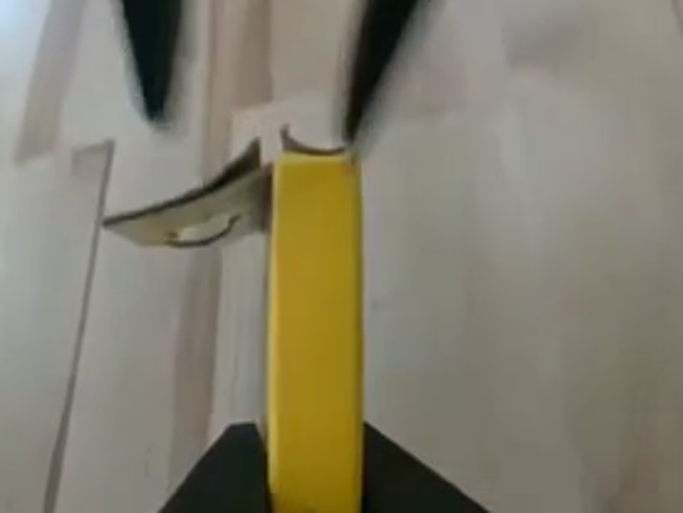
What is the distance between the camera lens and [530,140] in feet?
0.756

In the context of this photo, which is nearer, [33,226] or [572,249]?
[572,249]

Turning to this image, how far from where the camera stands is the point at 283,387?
0.083 m

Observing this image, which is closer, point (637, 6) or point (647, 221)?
point (647, 221)

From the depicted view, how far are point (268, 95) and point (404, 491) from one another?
7.98 inches

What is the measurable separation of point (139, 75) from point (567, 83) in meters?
0.150

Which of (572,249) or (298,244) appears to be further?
(572,249)

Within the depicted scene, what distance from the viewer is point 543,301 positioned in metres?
0.202

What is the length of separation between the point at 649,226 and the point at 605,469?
0.207 ft

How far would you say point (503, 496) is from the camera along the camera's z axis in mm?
178

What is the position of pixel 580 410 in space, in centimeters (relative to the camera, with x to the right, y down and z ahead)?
(5.2, 3.4, 18.5)

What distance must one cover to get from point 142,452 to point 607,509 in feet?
0.369

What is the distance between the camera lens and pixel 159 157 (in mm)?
266

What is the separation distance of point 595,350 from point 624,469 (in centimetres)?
2.9

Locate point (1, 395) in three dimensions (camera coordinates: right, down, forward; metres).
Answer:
(-0.102, 0.041, 0.227)

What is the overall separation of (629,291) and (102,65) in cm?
20.6

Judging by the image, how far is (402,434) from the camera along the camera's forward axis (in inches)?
7.52

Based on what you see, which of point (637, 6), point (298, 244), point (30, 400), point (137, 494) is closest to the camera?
point (298, 244)

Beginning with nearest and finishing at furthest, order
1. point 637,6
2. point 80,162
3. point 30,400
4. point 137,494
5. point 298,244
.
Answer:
point 298,244 < point 137,494 < point 30,400 < point 637,6 < point 80,162

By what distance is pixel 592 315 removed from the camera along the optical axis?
0.197m

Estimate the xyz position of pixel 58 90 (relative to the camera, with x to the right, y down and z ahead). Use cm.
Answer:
(-10.9, -6.4, 30.1)

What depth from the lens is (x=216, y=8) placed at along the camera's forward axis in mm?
302

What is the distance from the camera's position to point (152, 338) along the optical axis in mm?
225
